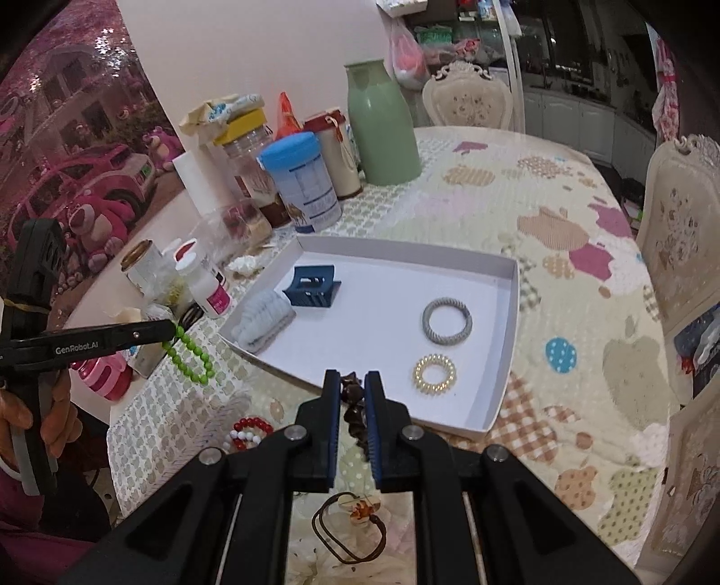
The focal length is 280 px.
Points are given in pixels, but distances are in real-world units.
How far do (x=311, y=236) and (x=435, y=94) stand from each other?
126.5 centimetres

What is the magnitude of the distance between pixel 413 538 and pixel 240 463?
196mm

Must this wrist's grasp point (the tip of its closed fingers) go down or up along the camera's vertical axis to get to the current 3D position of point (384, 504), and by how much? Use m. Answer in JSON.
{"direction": "down", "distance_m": 0.131}

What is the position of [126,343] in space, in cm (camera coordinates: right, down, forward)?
(-16.3, 2.6, 15.3)

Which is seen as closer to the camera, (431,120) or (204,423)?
(204,423)

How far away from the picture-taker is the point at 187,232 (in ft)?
1.73

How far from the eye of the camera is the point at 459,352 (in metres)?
0.26

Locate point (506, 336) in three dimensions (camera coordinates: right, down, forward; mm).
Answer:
(165, 30, 251)

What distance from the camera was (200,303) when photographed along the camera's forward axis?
391mm

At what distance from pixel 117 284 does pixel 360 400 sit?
55.4 centimetres

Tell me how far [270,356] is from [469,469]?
299 mm

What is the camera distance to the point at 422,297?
321 millimetres

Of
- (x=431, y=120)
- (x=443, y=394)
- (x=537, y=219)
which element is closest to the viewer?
(x=443, y=394)

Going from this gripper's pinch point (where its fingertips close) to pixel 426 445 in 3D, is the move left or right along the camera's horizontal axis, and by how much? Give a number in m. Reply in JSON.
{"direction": "right", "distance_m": 0.021}

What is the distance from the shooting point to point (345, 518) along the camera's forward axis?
0.17m

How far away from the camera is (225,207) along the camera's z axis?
0.49m

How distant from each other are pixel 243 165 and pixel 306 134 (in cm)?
14.8

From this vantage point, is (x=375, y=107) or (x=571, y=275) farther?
(x=375, y=107)

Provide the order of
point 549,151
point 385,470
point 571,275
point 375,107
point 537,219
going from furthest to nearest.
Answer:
1. point 549,151
2. point 375,107
3. point 537,219
4. point 571,275
5. point 385,470

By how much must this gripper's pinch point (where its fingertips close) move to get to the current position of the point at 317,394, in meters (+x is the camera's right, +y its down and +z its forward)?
(-0.033, 0.056, 0.154)

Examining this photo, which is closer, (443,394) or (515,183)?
(443,394)

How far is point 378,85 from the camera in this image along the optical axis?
397mm

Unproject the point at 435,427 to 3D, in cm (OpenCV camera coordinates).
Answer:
(7.6, 10.2, 21.2)

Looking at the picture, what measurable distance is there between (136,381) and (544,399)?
0.61 meters

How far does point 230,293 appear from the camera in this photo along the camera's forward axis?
0.46 m

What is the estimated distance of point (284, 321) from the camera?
0.35 m

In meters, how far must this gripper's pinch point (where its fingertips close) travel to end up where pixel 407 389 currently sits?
0.14
